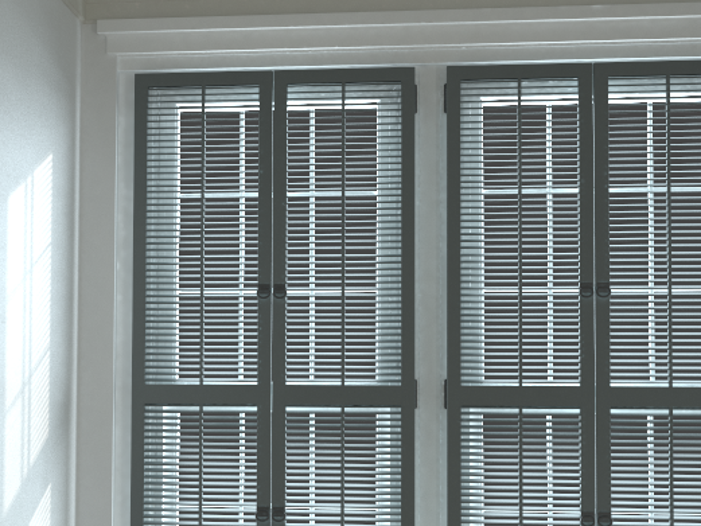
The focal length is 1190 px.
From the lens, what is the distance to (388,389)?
3568mm

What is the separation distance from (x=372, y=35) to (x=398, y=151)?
359mm

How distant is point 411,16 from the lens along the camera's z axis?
3.67 metres

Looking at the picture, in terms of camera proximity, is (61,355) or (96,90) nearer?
(61,355)

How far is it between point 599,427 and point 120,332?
58.2 inches

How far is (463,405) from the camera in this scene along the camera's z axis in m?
3.56

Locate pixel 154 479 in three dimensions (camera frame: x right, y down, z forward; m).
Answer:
(-0.61, 0.67, 3.65)

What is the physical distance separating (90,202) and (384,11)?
3.52ft

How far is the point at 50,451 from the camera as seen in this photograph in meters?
3.33

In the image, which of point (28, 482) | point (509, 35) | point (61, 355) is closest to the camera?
point (28, 482)

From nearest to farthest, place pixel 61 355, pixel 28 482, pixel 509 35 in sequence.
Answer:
pixel 28 482
pixel 61 355
pixel 509 35

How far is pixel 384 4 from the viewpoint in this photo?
3.71 m

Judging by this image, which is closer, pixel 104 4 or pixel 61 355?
pixel 61 355

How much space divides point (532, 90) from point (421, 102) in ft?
1.10

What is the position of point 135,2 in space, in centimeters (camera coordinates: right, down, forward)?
(-67, -81, 374)

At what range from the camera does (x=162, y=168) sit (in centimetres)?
374

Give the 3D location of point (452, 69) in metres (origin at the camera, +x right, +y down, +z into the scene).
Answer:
(0.30, -0.58, 3.66)

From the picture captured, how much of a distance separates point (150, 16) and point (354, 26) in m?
0.64

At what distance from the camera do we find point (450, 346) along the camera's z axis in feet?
11.7

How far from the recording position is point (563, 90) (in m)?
3.71

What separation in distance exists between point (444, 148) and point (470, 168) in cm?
12

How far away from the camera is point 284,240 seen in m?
3.63
